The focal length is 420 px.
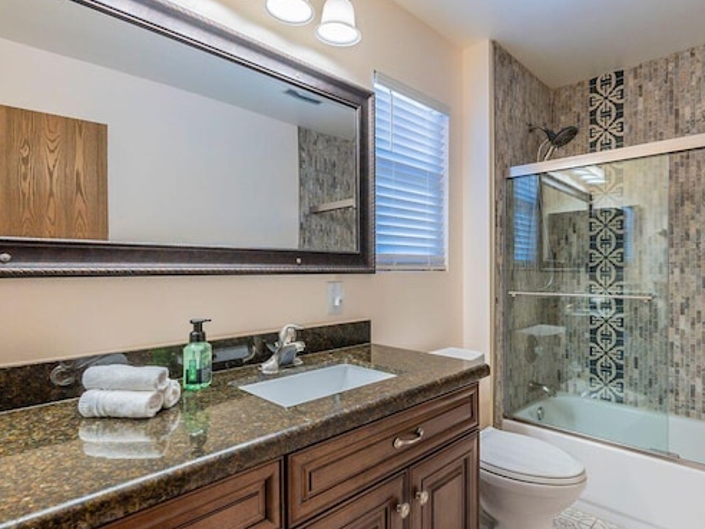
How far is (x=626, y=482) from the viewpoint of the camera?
6.19 ft

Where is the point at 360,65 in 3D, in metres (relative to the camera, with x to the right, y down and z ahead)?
(0.04, -0.85, 1.79)

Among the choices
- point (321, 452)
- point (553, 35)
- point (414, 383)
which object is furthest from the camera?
point (553, 35)

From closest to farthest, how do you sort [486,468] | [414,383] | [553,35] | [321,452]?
[321,452] → [414,383] → [486,468] → [553,35]

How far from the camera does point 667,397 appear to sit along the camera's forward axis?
2242mm

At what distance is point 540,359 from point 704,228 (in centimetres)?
120

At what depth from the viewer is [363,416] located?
95 centimetres

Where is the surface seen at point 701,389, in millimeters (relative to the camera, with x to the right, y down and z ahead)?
(2022, 722, 2250)

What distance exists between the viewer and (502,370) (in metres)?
2.32

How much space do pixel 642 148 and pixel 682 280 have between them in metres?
0.89

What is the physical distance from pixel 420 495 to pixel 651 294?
1925mm

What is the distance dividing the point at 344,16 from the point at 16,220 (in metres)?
1.13

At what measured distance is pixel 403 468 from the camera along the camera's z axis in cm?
107

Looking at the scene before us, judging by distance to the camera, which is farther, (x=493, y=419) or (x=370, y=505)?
(x=493, y=419)

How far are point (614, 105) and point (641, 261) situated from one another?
1.09 metres

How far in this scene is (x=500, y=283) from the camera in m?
2.32

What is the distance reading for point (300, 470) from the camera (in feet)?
2.77

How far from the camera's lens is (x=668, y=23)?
2.04 meters

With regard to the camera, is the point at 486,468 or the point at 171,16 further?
the point at 486,468

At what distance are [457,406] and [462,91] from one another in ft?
5.94

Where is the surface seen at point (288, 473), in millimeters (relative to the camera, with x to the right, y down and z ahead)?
(-122, 410, 825)

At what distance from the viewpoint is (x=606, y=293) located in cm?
237

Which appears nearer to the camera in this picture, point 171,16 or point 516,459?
point 171,16
